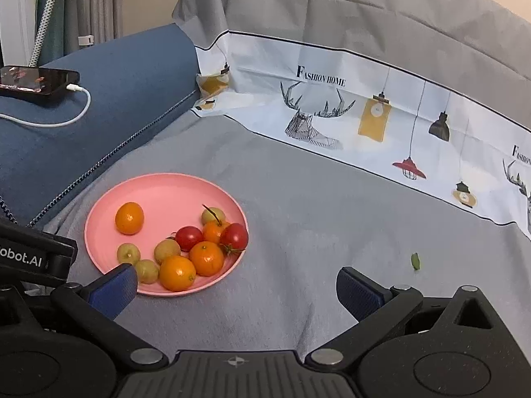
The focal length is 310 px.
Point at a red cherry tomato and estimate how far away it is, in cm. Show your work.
Position in the image: (234, 239)
Edge pixels: (234, 223), (234, 252)
Size in pixels = 252 − 223 = 29 px
Real size ≈ 3.3 cm
Distance = focal length × real size / size in pixels = 310 × 3.3 / 29 = 35.3 cm
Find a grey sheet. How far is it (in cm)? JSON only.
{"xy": [318, 215], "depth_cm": 44.1}
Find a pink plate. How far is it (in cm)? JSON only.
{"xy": [170, 199], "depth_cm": 41.8}
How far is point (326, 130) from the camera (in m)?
0.63
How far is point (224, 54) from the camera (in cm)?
63.3
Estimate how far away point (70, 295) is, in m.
0.08
